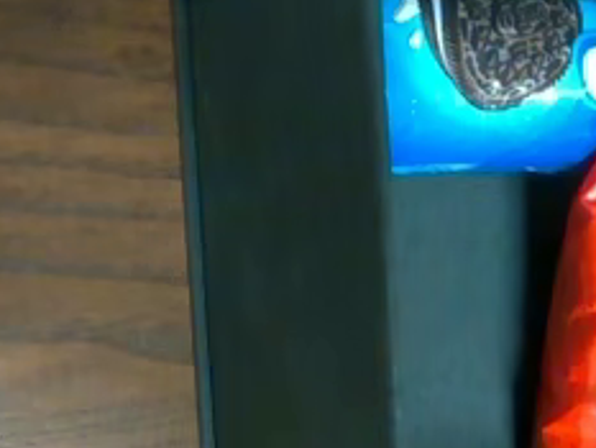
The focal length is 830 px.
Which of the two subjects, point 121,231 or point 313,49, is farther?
point 121,231

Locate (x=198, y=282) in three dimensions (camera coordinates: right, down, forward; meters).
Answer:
(-0.024, 0.014, 0.195)

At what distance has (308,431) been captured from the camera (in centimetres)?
15.4

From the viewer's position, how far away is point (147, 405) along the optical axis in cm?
19.1

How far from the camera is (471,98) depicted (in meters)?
0.18

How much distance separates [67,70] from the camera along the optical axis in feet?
0.60

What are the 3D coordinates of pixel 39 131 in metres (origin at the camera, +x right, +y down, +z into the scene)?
(-0.058, -0.020, 0.181)

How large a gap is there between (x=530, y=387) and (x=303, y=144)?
0.411 ft

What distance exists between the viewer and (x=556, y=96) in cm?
18.7

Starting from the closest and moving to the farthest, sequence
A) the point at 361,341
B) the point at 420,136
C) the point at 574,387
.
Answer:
the point at 361,341
the point at 420,136
the point at 574,387

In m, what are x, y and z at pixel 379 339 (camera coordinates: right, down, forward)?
(0.012, 0.018, 0.131)

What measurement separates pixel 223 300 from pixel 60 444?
49mm

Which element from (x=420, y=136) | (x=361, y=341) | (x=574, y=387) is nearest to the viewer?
(x=361, y=341)

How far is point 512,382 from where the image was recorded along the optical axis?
0.23m

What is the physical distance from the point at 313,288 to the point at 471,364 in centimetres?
9.5

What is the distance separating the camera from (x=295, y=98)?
0.493ft

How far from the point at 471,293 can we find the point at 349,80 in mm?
110

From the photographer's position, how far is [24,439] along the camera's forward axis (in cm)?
17.8

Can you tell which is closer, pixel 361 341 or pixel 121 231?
pixel 361 341

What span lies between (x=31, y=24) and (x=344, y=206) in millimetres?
89

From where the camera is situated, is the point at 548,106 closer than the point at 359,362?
No

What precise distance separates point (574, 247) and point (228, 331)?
0.09m

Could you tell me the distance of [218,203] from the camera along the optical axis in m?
0.18
